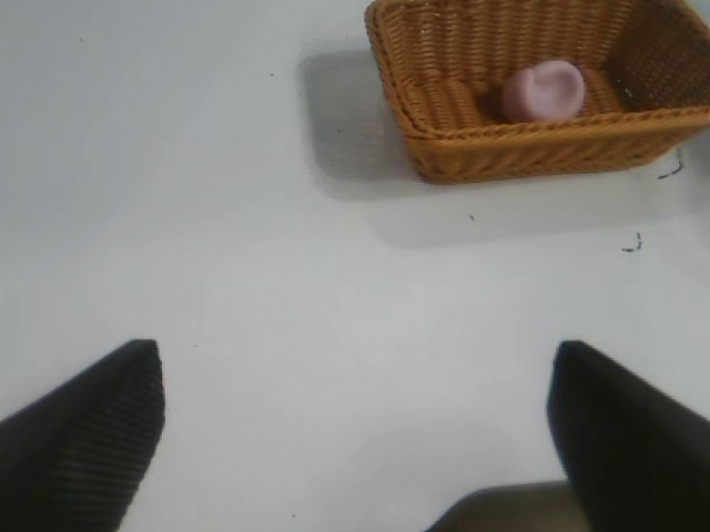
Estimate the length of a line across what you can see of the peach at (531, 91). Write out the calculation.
True size: about 6.4 cm
Edge pixels: (501, 91), (585, 91)
Size in the image = 585 - 501 = 84 px
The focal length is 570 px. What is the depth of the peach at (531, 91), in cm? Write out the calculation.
Distance = focal length * true size / size in the image = 570 * 6.4 / 84 = 43.4 cm
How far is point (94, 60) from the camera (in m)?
0.513
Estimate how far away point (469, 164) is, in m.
0.405
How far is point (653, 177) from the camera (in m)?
0.451
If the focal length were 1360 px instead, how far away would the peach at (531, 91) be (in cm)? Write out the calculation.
Distance = focal length * true size / size in the image = 1360 * 6.4 / 84 = 103.6 cm
